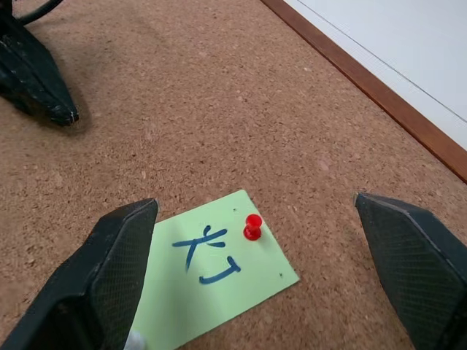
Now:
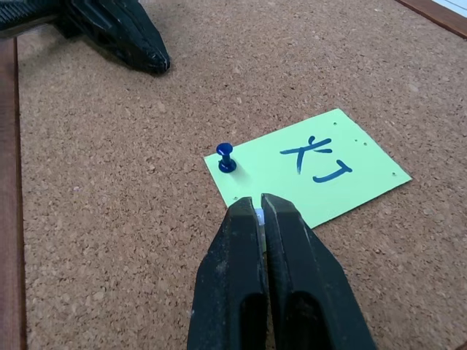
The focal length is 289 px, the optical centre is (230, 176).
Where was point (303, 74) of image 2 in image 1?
[217, 144]
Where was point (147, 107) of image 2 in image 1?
[43, 180]
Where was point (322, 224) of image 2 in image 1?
[199, 337]
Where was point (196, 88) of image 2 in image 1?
[101, 158]
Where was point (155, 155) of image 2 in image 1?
[38, 244]
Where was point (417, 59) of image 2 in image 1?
[334, 131]
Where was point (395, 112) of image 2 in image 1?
[301, 195]
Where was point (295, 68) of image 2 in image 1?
[210, 137]
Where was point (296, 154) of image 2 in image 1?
[188, 247]
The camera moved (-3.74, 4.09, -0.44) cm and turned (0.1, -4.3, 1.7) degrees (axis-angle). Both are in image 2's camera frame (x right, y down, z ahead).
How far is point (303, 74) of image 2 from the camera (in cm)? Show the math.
Match in image 1: (217, 144)
Lens distortion: small
With the camera's turn undone = (217, 144) rotated by (-0.1, 4.3, -1.7) degrees = (238, 145)
Disparity in y = 145 - 74 = 71 px
Pixels from centre = 145 - 176 = -31 px
Depth = (focal length * move down - pixels from centre * move ahead) / disparity = (289 * 4.09 - (-31) * (-0.44)) / 71 = (1182.01 - 13.64) / 71 = 1168.37 / 71 = 16.5 cm
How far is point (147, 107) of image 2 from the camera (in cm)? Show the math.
Match in image 1: (43, 180)
Lens distortion: small
With the camera's turn undone = (43, 180) rotated by (-0.1, 4.3, -1.7) degrees = (73, 185)
Disparity in y = 185 - 107 = 78 px
Pixels from centre = 185 - 176 = 9 px
Depth = (focal length * move down - pixels from centre * move ahead) / disparity = (289 * 4.09 - 9 * (-0.44)) / 78 = (1182.01 - (-3.96)) / 78 = 1185.97 / 78 = 15.2 cm
